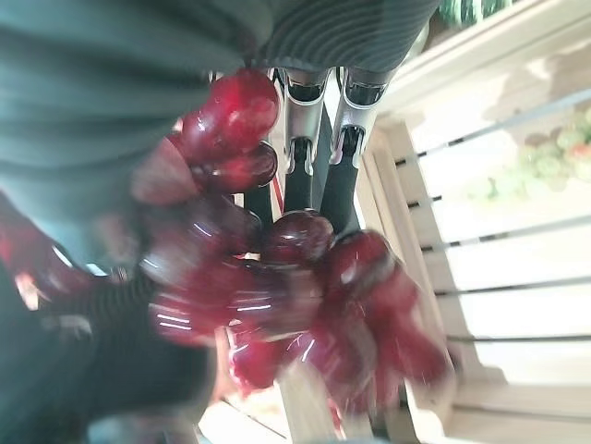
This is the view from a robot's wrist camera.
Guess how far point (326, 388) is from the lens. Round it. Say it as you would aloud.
eight centimetres

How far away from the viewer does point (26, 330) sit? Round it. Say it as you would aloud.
eight centimetres

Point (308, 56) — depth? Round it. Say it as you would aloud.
seven centimetres

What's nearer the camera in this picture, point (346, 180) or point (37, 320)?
point (37, 320)

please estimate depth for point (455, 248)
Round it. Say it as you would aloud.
forty-six centimetres

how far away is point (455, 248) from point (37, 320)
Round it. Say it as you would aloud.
fifty-one centimetres

